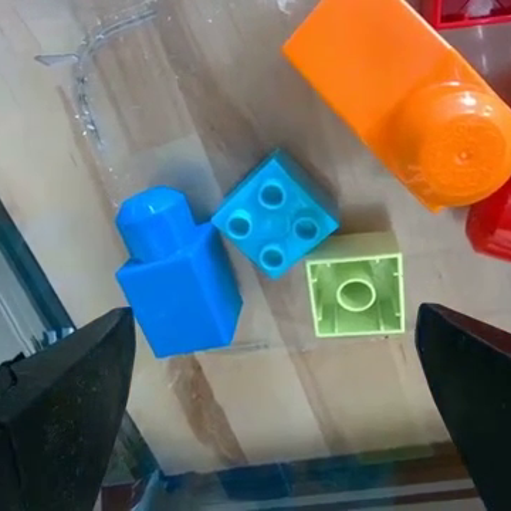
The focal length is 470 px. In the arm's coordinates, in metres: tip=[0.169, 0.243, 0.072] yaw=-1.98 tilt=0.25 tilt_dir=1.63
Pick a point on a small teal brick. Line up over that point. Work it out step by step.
Small teal brick: pixel (276, 217)
Spot straight below the gripper: (311, 236)
Offset right in the image ≈ -0.012 m
Offset up in the image ≈ 0.005 m
Image right, in the arm's axes = (cos(yaw), sin(yaw)) = (cos(-1.98), sin(-1.98)) = (-0.398, -0.917)
Image up, in the arm's axes = (-sin(yaw), cos(yaw)) = (0.917, -0.398)
Move = offset right × image right + offset up × image up = -0.012 × (-0.398, -0.917) + 0.005 × (0.917, -0.398) = (0.009, 0.009) m
Target = tip + move = (0.169, 0.243) + (0.009, 0.009) = (0.178, 0.252) m
Distance to move = √(0.009² + 0.009²) = 0.013 m
Already lined up (within 0.02 m)? 0.013 < 0.02, so yes
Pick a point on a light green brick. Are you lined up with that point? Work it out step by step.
Light green brick: pixel (354, 267)
Spot straight below the gripper: (311, 236)
Offset right in the image ≈ 0.016 m
Offset up in the image ≈ -0.013 m
Image right, in the arm's axes = (cos(yaw), sin(yaw)) = (cos(-1.98), sin(-1.98)) = (-0.398, -0.917)
Image up, in the arm's axes = (-sin(yaw), cos(yaw)) = (0.917, -0.398)
Move = offset right × image right + offset up × image up = 0.016 × (-0.398, -0.917) + (-0.013) × (0.917, -0.398) = (-0.018, -0.009) m
Target = tip + move = (0.169, 0.243) + (-0.018, -0.009) = (0.151, 0.234) m
Distance to move = √((-0.018)² + (-0.009)²) = 0.02012 m
Lined up (within 0.02 m)? 0.02012 ≥ 0.02, so no
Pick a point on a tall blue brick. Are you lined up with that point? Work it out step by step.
Tall blue brick: pixel (178, 278)
Spot straight below the gripper: (311, 236)
Offset right in the image ≈ -0.044 m
Offset up in the image ≈ -0.016 m
Image right, in the arm's axes = (cos(yaw), sin(yaw)) = (cos(-1.98), sin(-1.98)) = (-0.398, -0.917)
Image up, in the arm's axes = (-sin(yaw), cos(yaw)) = (0.917, -0.398)
Move = offset right × image right + offset up × image up = -0.044 × (-0.398, -0.917) + (-0.016) × (0.917, -0.398) = (0.003, 0.047) m
Target = tip + move = (0.169, 0.243) + (0.003, 0.047) = (0.172, 0.290) m
Distance to move = √(0.003² + 0.047²) = 0.047 m
Lined up (within 0.02 m)? 0.047 ≥ 0.02, so no
